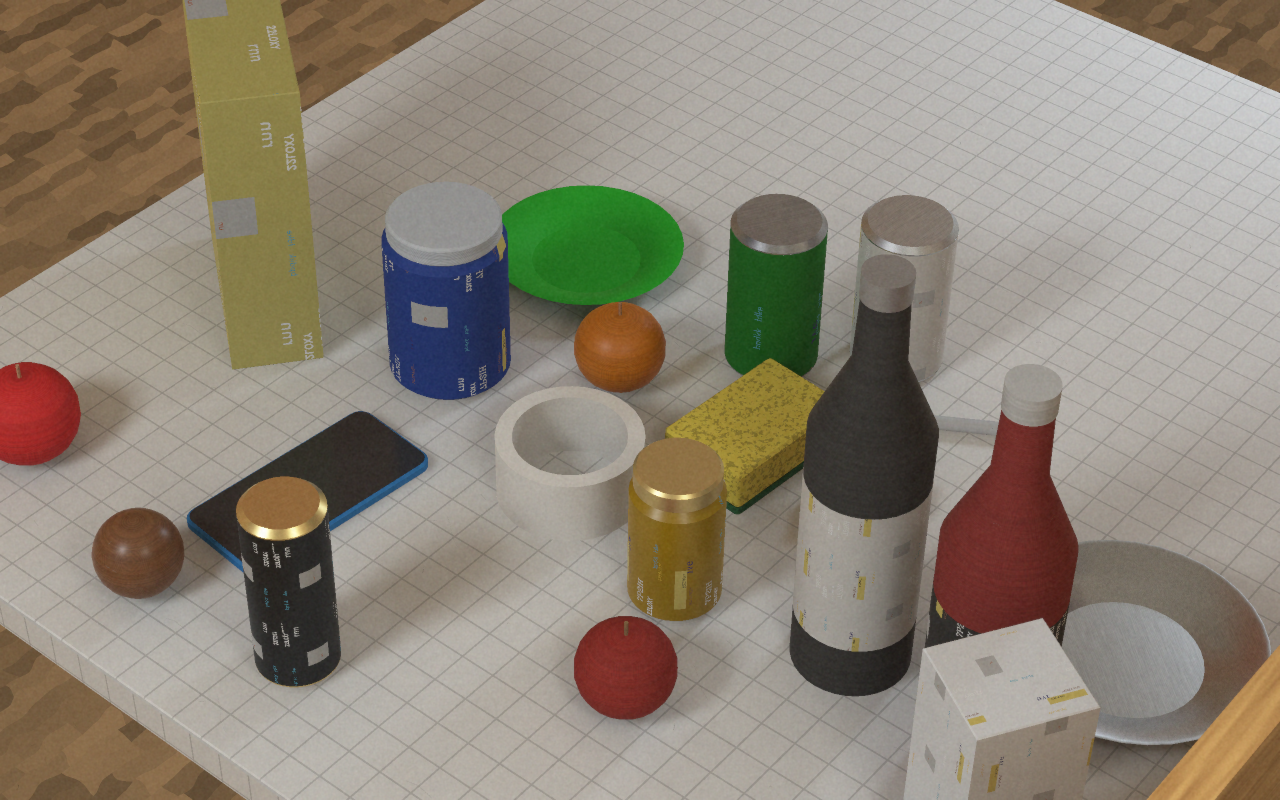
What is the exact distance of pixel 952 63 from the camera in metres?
2.060

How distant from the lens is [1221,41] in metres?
3.706

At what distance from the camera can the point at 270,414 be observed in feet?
5.650

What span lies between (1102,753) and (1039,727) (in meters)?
0.242

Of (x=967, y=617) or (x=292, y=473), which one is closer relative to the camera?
(x=967, y=617)

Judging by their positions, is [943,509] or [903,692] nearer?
[903,692]

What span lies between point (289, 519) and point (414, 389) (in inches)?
11.51

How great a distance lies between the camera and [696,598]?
1563 mm

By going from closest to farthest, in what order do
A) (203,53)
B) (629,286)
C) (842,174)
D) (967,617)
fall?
(967,617)
(203,53)
(629,286)
(842,174)

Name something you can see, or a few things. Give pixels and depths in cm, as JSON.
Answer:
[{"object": "can", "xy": [289, 580], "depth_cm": 146.8}, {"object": "jar", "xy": [676, 529], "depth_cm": 151.9}]

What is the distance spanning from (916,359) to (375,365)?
37.8cm

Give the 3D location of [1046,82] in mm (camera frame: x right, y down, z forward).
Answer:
(331, -258, 2041)

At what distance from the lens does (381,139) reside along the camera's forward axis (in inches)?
77.47

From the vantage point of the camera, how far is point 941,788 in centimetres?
133.1

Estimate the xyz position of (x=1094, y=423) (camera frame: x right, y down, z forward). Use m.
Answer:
(0.313, 0.016, 1.727)

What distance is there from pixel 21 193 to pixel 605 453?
1.903 metres

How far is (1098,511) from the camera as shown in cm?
166.1

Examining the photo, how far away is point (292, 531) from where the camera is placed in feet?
4.747
